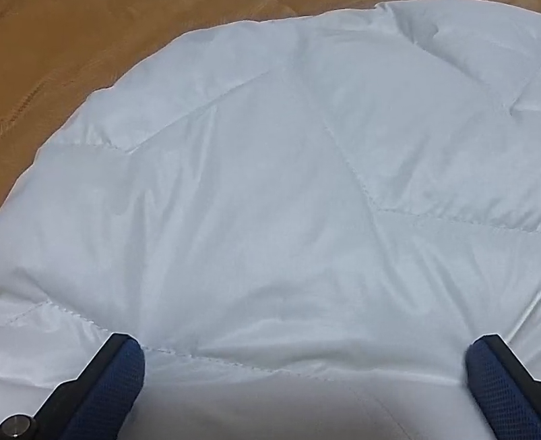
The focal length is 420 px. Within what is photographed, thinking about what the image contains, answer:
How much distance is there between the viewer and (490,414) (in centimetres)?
8.5

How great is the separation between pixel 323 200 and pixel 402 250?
1.18 inches

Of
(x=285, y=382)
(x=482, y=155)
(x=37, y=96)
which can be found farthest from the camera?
(x=37, y=96)

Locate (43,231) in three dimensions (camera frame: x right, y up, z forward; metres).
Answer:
(-0.080, -0.004, 0.131)

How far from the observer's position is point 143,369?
0.359 ft

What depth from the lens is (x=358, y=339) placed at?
0.110m

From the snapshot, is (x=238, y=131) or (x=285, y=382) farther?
(x=238, y=131)

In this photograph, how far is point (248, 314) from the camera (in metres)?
0.117

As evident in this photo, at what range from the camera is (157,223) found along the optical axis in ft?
0.438

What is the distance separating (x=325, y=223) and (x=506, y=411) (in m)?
0.076

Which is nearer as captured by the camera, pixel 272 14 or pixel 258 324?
pixel 258 324

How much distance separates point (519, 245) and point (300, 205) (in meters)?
0.075

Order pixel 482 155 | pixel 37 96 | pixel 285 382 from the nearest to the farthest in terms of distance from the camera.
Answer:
pixel 285 382
pixel 482 155
pixel 37 96

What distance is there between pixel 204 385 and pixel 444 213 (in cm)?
9.3

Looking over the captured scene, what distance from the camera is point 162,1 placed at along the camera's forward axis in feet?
1.418

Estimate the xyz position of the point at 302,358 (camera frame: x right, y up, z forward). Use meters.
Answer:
(0.008, -0.038, 0.110)

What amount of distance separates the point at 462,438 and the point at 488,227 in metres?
0.070

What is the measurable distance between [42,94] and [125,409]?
1.044 feet

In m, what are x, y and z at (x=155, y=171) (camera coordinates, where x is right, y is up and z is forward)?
(-0.041, 0.017, 0.143)

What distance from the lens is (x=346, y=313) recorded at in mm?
114

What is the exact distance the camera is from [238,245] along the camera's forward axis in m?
0.127

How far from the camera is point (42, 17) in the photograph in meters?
0.427

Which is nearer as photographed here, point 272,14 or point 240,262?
point 240,262
